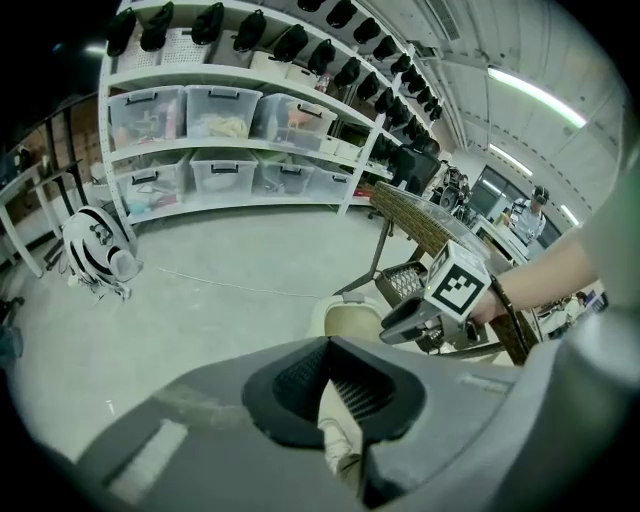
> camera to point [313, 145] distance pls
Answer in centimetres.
Seen from the camera, point [313, 145] lies at a depth of 89 cm.
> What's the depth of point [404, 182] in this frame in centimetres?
In this image, the depth of point [404, 182] is roughly 146 cm.
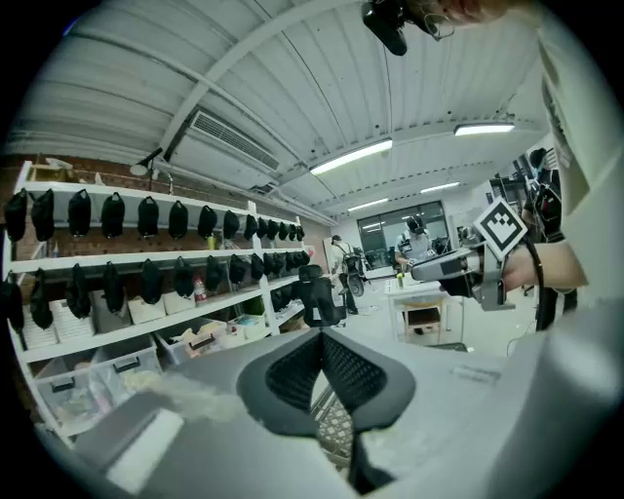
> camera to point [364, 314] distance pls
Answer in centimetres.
Seen from the camera, point [364, 314] lies at a depth of 263 cm.
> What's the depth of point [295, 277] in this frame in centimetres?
In this image, the depth of point [295, 277] is roughly 205 cm.
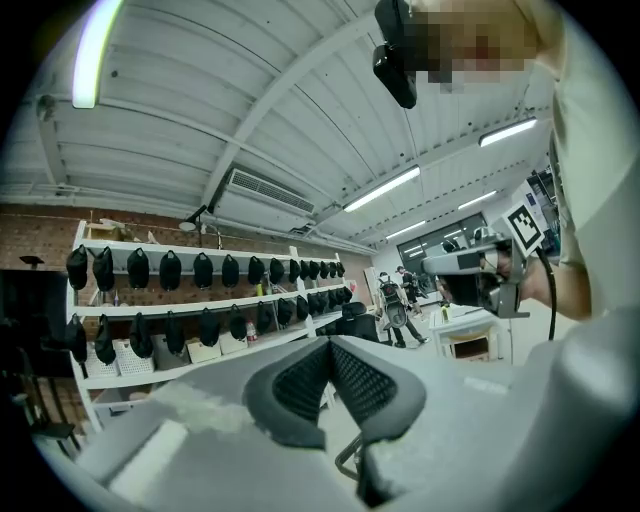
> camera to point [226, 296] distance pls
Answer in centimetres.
Seen from the camera, point [226, 296] lies at a depth of 157 cm.
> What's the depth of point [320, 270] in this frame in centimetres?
In this image, the depth of point [320, 270] is roughly 208 cm.
